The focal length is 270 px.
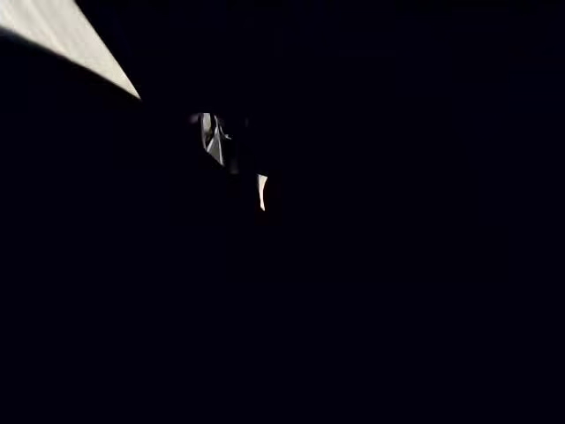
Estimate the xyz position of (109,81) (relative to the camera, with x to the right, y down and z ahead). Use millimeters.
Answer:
(-35, -27, 52)

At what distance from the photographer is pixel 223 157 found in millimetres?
128

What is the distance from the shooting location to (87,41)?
4.7 centimetres

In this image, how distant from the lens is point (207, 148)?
111mm

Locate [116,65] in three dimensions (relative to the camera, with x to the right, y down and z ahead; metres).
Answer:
(-0.034, -0.031, 0.053)

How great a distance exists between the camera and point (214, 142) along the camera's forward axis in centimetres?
11.7

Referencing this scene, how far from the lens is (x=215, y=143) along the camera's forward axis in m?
0.119

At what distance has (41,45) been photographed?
0.045 metres

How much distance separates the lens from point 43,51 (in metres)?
0.046

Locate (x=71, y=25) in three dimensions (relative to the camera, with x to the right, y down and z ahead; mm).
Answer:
(-37, -34, 45)

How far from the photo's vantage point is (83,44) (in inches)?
1.84

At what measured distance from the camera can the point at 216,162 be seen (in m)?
0.120
